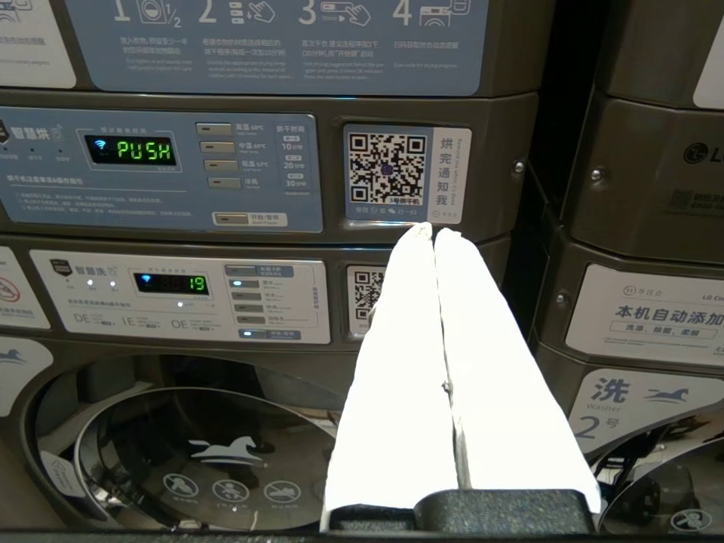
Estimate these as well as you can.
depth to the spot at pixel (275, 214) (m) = 0.426
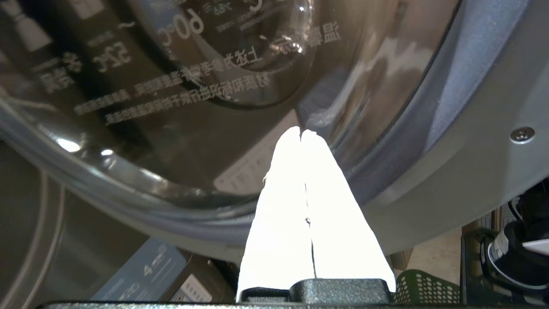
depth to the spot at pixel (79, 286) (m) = 0.387
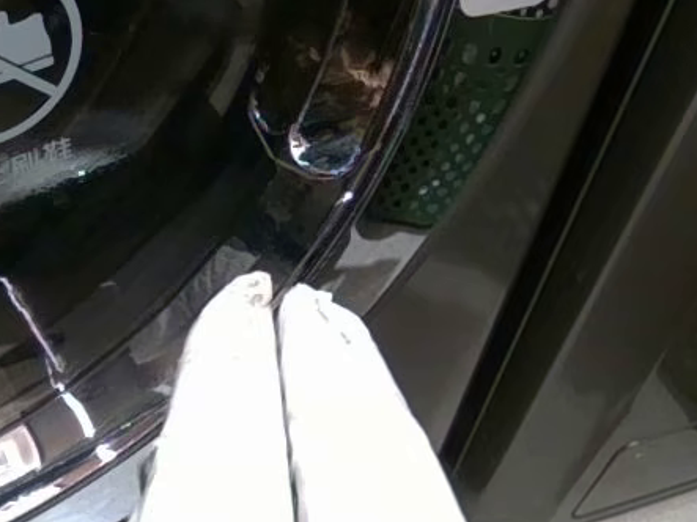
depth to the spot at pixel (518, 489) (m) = 0.729
